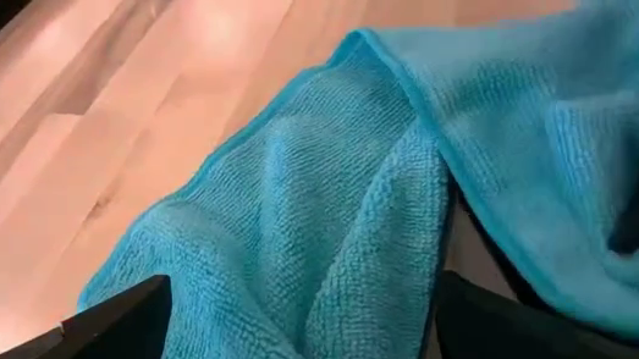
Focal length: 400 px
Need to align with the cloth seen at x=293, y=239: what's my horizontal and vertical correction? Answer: Shift it 0.001m left and 0.005m up.
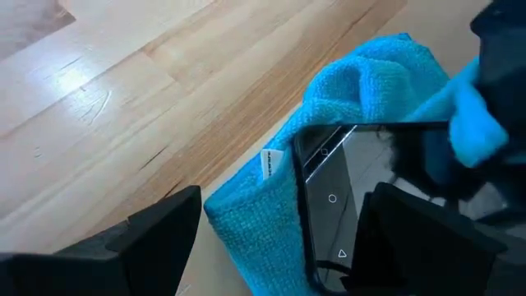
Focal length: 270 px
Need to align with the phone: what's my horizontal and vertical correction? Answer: Shift it 0.028m right and 0.011m up.
